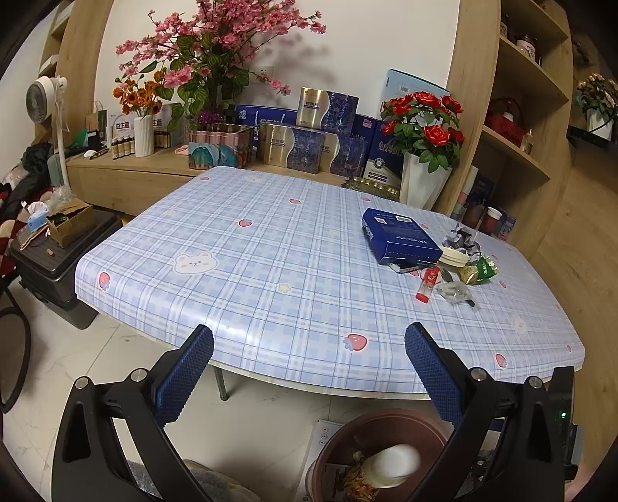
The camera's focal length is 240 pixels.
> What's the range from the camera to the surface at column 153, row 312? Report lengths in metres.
The surface at column 153, row 312 is at a depth of 0.247 metres.
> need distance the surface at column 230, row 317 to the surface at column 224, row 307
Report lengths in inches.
From the surface at column 230, row 317 to the surface at column 224, row 307 it is 0.7 inches.
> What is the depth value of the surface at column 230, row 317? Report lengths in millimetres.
Measured from the camera, the surface at column 230, row 317 is 260 millimetres away.
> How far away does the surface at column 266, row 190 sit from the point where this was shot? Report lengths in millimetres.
Relative to the camera, the surface at column 266, row 190 sits at a depth of 580 millimetres.
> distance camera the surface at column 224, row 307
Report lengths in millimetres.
Seen from the camera, the surface at column 224, row 307 lies at a depth of 269 millimetres.
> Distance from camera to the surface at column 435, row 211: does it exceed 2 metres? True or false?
False.
